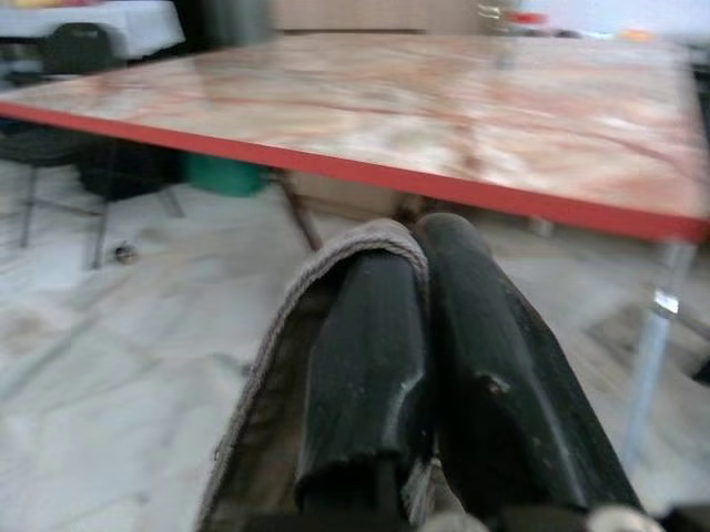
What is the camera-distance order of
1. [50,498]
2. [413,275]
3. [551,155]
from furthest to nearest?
[50,498] > [551,155] > [413,275]

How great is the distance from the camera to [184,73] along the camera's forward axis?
29.22 inches

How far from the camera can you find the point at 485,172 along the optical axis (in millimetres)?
337

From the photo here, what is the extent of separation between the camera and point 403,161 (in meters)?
0.364

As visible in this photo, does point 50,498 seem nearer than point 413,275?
No

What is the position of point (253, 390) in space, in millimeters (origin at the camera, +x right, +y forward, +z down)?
(-19, 81, 23)

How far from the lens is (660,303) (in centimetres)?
84.0

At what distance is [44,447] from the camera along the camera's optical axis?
0.889 m

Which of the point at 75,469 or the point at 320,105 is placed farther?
the point at 75,469

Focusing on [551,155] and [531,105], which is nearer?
[551,155]

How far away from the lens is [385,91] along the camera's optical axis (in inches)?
22.12

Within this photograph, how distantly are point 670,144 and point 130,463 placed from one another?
98.0 centimetres

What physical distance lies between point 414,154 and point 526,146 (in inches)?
3.65

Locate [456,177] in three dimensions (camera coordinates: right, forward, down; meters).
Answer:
(0.075, 0.336, -0.062)

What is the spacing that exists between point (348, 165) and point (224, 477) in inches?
12.67

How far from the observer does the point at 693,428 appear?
3.089ft

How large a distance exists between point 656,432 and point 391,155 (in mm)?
926

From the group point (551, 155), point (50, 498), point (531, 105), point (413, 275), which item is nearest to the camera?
point (413, 275)

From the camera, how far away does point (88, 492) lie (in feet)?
2.666

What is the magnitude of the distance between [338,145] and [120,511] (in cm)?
78.1

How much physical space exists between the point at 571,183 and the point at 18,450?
1.086m

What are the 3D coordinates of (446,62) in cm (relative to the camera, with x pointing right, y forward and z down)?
(15.2, 75.2, -33.4)

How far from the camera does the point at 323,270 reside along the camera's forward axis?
7.3cm
